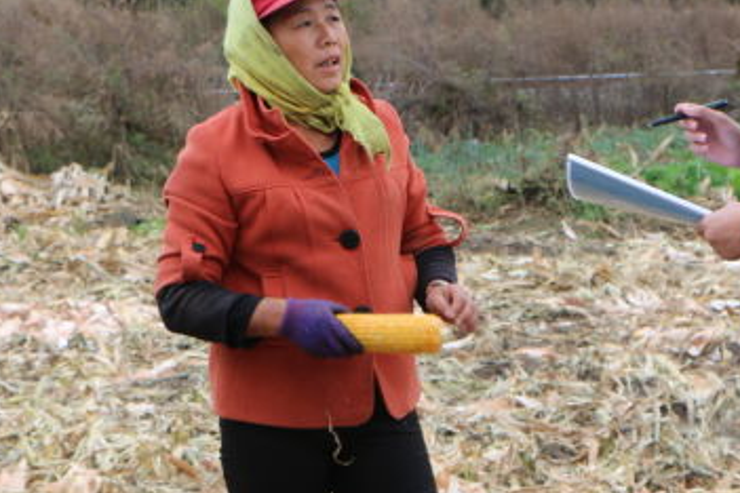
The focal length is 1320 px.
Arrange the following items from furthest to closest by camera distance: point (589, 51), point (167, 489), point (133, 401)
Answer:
point (589, 51) → point (133, 401) → point (167, 489)

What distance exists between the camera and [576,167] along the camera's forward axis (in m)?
3.04

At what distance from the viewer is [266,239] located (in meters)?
3.04

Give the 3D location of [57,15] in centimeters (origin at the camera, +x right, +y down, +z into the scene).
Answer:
(-362, -269, 1562)

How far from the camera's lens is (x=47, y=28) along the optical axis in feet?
49.6

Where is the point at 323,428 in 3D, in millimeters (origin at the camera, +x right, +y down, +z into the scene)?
(-104, 416, 3027)

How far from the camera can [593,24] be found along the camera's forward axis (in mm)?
18413

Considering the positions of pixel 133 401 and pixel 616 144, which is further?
pixel 616 144

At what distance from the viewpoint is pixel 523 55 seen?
17.6 m

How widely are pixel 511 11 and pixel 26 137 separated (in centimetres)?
1000

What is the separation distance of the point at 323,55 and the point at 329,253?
1.49 ft

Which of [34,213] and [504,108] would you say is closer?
[34,213]

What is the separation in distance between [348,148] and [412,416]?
66 centimetres

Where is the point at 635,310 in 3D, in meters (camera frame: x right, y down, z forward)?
(1.56, 0.38, 7.67)

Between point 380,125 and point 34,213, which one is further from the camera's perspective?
point 34,213

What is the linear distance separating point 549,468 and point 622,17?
14.1 m

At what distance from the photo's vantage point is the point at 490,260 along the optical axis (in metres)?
9.28

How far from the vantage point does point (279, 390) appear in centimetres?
302

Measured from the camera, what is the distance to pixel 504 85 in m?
16.0

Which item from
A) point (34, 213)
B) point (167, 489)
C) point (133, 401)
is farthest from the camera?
point (34, 213)

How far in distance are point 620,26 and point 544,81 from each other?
254 cm

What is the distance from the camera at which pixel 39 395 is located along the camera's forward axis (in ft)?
21.9

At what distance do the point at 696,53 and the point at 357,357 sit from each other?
51.1 ft
